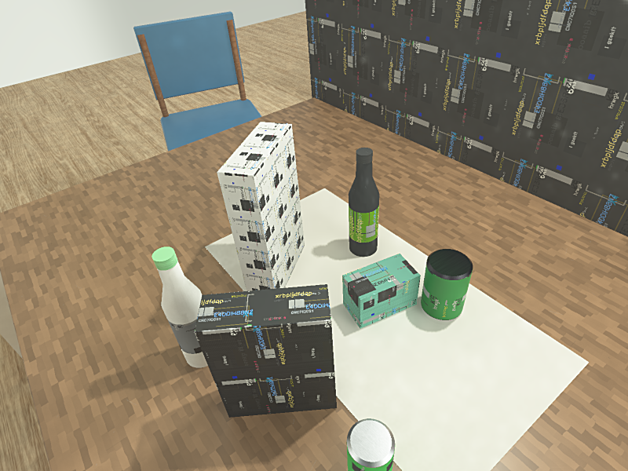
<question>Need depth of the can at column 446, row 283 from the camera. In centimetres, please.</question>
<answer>67.7 cm.</answer>
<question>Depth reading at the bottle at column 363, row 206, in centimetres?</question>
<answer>79.3 cm.</answer>
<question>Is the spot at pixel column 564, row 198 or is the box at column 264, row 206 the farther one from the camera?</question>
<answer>The spot at pixel column 564, row 198.</answer>
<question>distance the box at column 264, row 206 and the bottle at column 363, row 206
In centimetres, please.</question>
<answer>21.4 cm.</answer>
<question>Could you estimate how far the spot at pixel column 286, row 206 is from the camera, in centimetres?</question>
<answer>76.4 cm.</answer>
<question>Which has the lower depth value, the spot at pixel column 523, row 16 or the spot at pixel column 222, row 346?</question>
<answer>The spot at pixel column 222, row 346.</answer>
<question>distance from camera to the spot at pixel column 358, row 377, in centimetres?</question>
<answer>66.4 cm.</answer>
